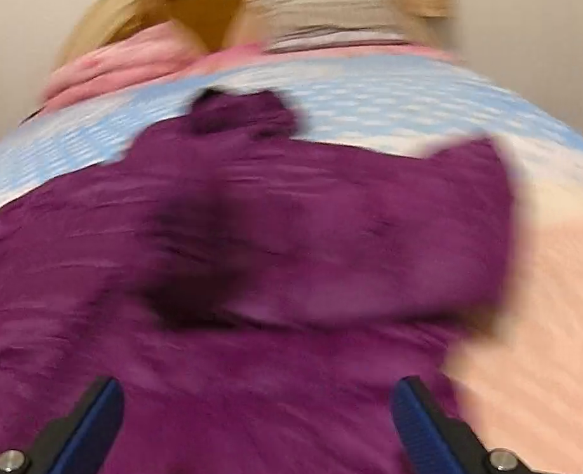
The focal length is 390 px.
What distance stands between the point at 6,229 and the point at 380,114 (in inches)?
20.88

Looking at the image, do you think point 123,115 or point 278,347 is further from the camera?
point 123,115

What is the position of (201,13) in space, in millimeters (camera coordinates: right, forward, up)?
(-376, 1504, 1015)

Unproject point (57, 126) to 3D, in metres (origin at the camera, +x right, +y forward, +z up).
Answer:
(-0.634, 0.905, 0.322)

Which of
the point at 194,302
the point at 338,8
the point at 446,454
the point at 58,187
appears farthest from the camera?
the point at 338,8

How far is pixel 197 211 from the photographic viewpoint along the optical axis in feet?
1.045

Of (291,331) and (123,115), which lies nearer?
(291,331)

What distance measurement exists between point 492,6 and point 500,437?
194.8cm

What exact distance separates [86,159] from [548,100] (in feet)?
6.698

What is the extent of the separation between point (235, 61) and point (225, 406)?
1291mm

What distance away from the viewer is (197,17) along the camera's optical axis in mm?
1514

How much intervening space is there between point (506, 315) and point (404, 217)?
9.6cm

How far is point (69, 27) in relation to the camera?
151.5cm

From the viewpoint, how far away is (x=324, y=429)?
15.1 centimetres

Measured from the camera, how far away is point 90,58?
47.35 inches

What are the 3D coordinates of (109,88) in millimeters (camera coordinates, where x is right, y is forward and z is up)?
(-634, 1214, 551)

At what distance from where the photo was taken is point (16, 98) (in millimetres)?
1707

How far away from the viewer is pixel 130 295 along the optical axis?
9.27 inches

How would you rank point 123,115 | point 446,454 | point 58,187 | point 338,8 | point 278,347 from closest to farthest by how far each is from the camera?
point 446,454 → point 278,347 → point 58,187 → point 123,115 → point 338,8

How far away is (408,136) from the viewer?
477 mm

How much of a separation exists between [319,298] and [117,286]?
136 millimetres

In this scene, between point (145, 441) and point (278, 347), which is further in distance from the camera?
point (278, 347)

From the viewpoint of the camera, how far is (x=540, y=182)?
1.152 ft
